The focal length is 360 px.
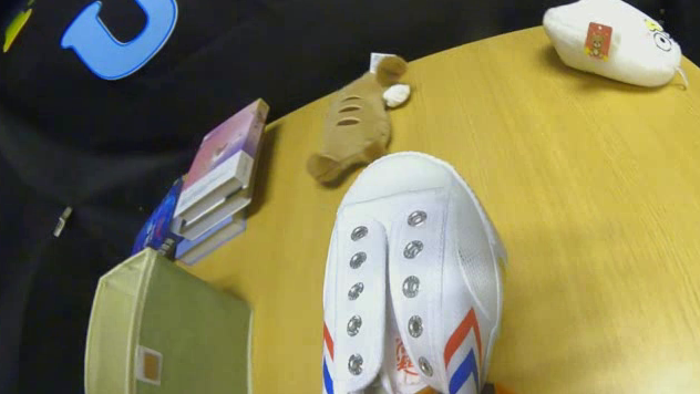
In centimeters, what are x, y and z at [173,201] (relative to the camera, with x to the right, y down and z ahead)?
(-37.6, -0.2, 69.9)

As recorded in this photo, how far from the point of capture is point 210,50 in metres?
0.715

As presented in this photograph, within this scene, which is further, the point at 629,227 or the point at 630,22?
the point at 630,22

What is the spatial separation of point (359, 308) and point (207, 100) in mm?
851

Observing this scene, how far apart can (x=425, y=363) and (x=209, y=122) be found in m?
0.920

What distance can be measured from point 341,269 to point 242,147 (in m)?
0.480

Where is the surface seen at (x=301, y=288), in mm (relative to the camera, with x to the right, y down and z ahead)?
(-65, 127, 446)

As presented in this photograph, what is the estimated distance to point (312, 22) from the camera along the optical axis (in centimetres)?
67.2

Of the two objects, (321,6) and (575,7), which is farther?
(321,6)

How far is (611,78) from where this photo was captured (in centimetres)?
34.8

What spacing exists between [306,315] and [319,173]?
21.8 cm

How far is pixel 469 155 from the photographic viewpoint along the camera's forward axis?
0.425 meters

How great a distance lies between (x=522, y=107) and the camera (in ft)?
1.405

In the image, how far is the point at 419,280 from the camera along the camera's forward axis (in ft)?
0.439

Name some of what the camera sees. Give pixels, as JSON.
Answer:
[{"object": "green fabric storage box", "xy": [173, 370]}]

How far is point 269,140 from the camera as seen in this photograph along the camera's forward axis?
31.27 inches

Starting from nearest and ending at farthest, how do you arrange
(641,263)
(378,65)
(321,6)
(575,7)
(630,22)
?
(641,263) < (630,22) < (575,7) < (378,65) < (321,6)

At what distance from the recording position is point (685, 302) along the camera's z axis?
0.597 ft
